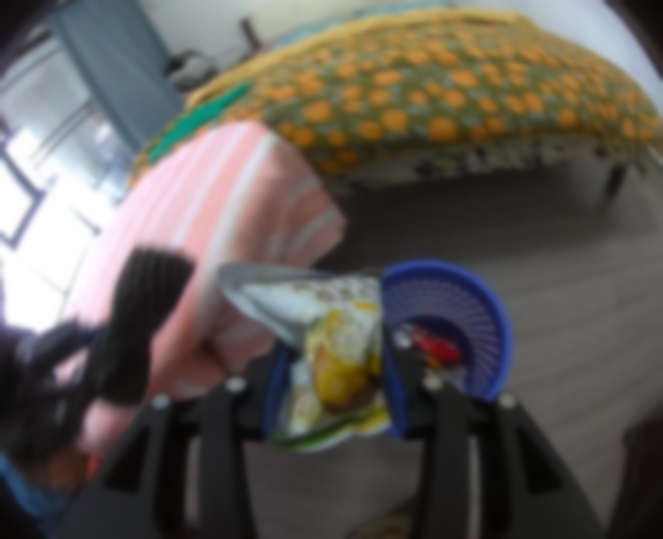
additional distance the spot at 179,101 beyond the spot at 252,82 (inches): 32.6
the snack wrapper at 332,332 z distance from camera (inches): 3.8
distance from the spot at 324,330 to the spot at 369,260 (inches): 25.1
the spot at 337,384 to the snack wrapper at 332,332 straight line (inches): 0.8
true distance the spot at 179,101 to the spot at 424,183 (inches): 81.3
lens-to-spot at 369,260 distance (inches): 28.5
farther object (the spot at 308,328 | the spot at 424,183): spot at 424,183
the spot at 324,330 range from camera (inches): 3.8
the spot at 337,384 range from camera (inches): 3.5
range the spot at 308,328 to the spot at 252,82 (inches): 35.3
